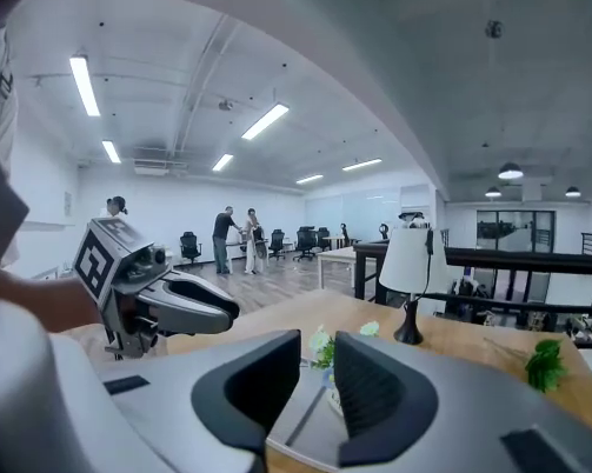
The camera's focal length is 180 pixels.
Who's farther from the camera here, the surface at x=192, y=230 or the surface at x=186, y=350?
The surface at x=192, y=230, by depth.
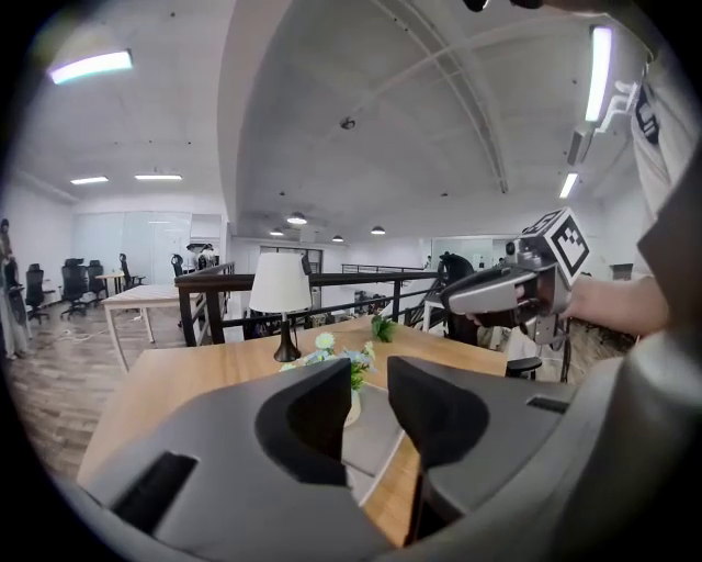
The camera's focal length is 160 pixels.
Who's farther from the camera here, the surface at x=286, y=348 or the surface at x=450, y=134?
The surface at x=450, y=134, by depth.
